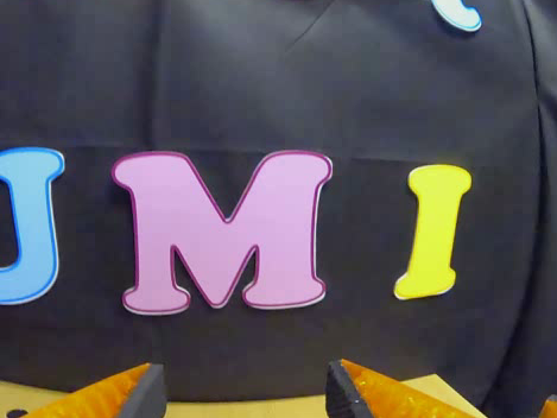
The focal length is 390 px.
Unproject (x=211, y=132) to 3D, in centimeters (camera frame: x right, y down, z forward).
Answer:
(-10.2, -13.4, 57.0)

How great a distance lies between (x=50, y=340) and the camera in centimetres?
57.0

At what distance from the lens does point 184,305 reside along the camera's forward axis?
0.606m

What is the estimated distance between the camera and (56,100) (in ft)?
1.628

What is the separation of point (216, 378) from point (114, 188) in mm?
439

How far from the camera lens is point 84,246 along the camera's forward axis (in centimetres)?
55.2

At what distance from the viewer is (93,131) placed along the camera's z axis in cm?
52.0

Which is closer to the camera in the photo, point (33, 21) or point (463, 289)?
point (33, 21)

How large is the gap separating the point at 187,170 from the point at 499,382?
0.987 metres

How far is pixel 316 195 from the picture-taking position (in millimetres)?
615

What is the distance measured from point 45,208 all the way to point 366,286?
0.569m

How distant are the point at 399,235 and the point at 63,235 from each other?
1.899 ft

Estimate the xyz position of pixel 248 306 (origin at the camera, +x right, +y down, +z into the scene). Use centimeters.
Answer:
(-4.9, 19.2, 63.2)

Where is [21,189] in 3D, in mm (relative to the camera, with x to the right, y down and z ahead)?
(-398, -30, 494)

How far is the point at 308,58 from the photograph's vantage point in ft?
1.908

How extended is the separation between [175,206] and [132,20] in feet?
1.137

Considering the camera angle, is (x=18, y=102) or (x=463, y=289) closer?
(x=18, y=102)

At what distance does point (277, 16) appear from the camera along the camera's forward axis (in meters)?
0.556

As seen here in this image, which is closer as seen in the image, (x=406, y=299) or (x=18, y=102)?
(x=18, y=102)

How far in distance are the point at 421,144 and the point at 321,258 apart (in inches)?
11.49

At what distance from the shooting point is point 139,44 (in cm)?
51.1
